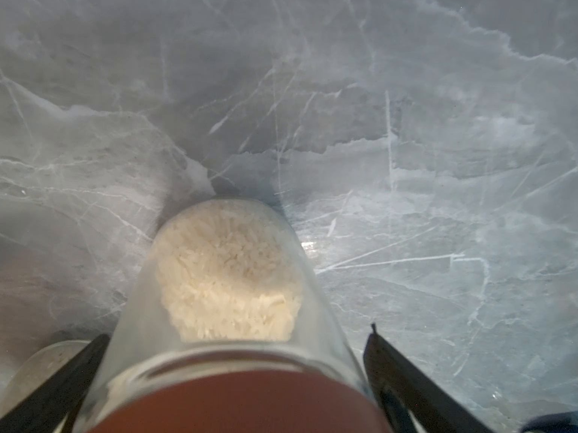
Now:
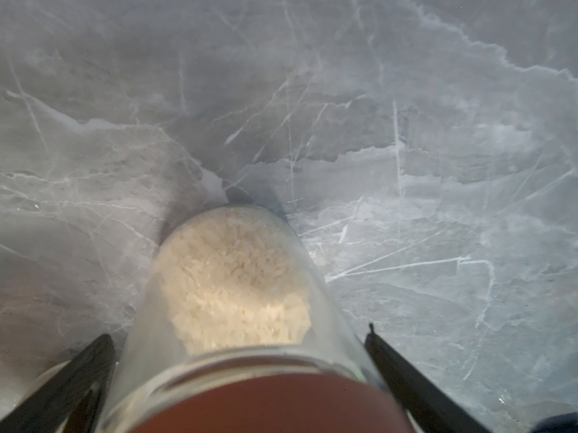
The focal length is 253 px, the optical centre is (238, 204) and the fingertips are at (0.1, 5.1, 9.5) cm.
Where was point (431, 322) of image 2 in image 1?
[422, 318]
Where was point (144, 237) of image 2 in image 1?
[130, 225]
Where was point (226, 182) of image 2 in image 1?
[211, 172]
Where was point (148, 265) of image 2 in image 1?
[135, 253]
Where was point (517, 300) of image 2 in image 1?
[513, 299]
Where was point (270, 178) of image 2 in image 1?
[256, 169]
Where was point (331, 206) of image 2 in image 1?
[320, 198]
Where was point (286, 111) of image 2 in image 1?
[272, 99]
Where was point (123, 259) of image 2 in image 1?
[110, 246]
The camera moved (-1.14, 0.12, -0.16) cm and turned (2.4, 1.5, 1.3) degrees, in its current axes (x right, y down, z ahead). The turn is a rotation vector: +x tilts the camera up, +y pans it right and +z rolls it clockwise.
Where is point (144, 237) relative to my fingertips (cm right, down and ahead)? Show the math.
In image 1: (130, 225)
Lens distortion: small
Without the rotation = (130, 225) rotated by (-2.4, -1.5, -1.3) degrees = (122, 239)
Disparity in x = 122 - 144 = -22 px
Pixels from centre = 122 - 238 = -116 px
Depth = (focal length * move right - pixels from centre * move ahead) / disparity = (253 * (-1.14) - (-116) * (-0.16)) / (-22) = (-288.42 - 18.56) / (-22) = -306.98 / (-22) = 14.0 cm
Right of the camera = (x - centre x) * depth / focal length = (144 - 238) * 14.0 / 253 = -5.2 cm
Down from the camera = (y - centre y) * depth / focal length = (237 - 204) * 14.0 / 253 = 1.8 cm
From the fingertips = (right, down, depth) - fingertips = (-5.2, 1.8, 14.0) - (0.1, 5.1, 9.5) = (-5.3, -3.3, 4.5) cm
Between the fingers? no
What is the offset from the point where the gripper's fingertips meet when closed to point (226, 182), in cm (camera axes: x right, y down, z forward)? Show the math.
In image 1: (211, 172)
Lens distortion: small
Without the rotation = (211, 172) rotated by (-2.4, -1.5, -1.3) degrees = (204, 183)
Disparity in x = 204 - 226 = -22 px
Pixels from centre = 204 - 238 = -34 px
Depth = (focal length * move right - pixels from centre * move ahead) / disparity = (253 * (-1.14) - (-34) * (-0.16)) / (-22) = (-288.42 - 5.44) / (-22) = -293.86 / (-22) = 13.4 cm
Right of the camera = (x - centre x) * depth / focal length = (226 - 238) * 13.4 / 253 = -0.6 cm
Down from the camera = (y - centre y) * depth / focal length = (182 - 204) * 13.4 / 253 = -1.2 cm
From the fingertips = (right, down, depth) - fingertips = (-0.6, -1.2, 13.4) - (0.1, 5.1, 9.5) = (-0.7, -6.3, 3.9) cm
Between the fingers? no
